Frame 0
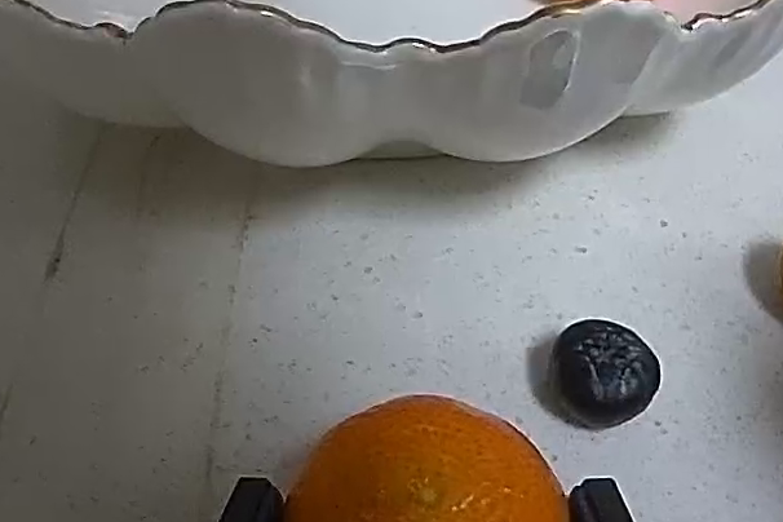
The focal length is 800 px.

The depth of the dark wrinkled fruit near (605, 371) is 14.8 cm.
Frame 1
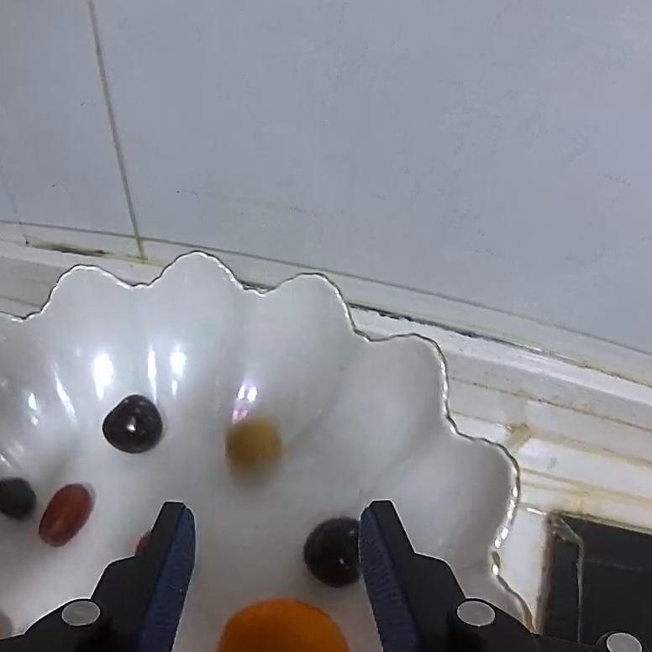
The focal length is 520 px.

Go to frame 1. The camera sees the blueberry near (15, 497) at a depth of 22.8 cm.
